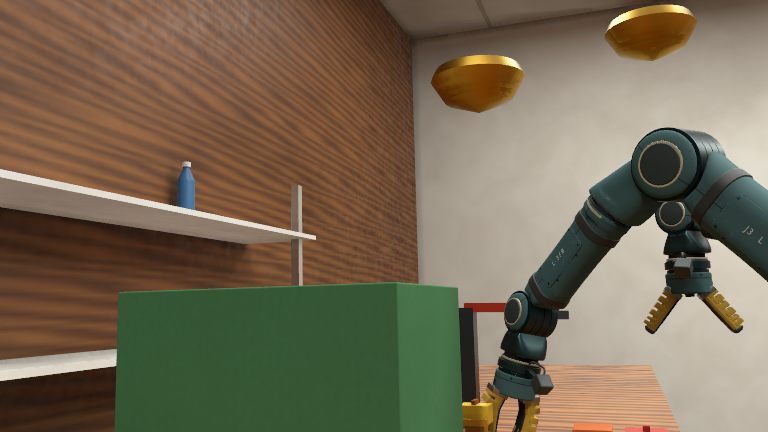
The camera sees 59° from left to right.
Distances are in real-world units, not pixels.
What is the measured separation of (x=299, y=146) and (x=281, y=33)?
1.682 feet

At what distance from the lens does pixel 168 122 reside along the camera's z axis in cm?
223.4

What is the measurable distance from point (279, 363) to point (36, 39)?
56.68 inches

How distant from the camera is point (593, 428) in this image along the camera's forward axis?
1.270 m

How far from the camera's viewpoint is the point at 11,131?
1.646 m

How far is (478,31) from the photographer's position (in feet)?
16.233

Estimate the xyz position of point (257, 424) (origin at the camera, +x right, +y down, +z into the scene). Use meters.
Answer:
(-0.128, 0.211, 0.687)

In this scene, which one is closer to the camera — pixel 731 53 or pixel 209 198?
pixel 209 198

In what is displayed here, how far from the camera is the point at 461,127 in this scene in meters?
4.905

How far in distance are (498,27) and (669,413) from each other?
150.10 inches

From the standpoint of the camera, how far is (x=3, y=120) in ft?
5.336

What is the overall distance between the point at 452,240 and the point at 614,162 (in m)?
1.212

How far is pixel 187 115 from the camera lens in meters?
2.337

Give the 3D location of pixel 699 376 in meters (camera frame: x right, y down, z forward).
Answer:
(1.954, 0.994, 4.213)

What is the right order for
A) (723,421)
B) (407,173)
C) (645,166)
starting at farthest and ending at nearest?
(407,173), (723,421), (645,166)

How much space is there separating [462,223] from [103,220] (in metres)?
3.231

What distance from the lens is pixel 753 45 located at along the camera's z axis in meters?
4.333

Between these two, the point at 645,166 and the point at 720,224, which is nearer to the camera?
the point at 720,224

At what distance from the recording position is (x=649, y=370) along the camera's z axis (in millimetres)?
2507

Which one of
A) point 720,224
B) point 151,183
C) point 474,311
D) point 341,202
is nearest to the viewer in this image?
point 720,224

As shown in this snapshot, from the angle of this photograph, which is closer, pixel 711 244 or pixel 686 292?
pixel 686 292

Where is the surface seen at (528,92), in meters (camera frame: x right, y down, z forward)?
(1.014, -0.867, 4.774)

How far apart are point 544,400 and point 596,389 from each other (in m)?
0.284
